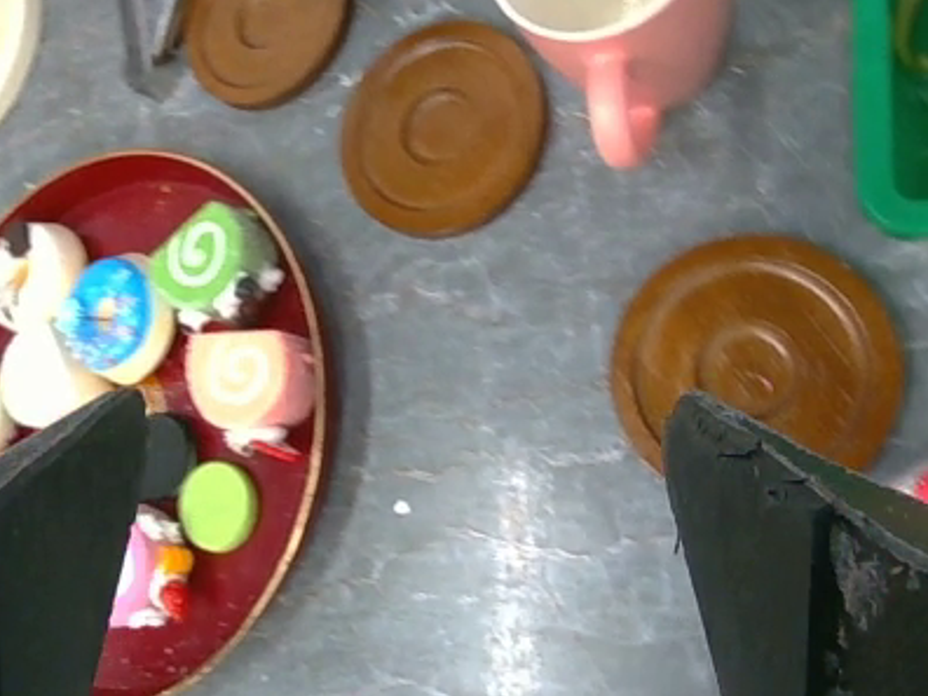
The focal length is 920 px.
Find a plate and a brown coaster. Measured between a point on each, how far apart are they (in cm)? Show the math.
Plate: at (207, 638), depth ~ 45.8 cm
Brown coaster: at (758, 352), depth ~ 36.4 cm
Offset in the image plane ~ 28.2 cm
Depth offset = 45.8 - 36.4 = 9.4 cm
Straight-line distance = sqrt(offset in the image plane**2 + depth offset**2) = sqrt(28.2**2 + 9.4**2) = 29.7 cm
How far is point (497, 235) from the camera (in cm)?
43.4
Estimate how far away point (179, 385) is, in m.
0.497
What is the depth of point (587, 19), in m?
0.391
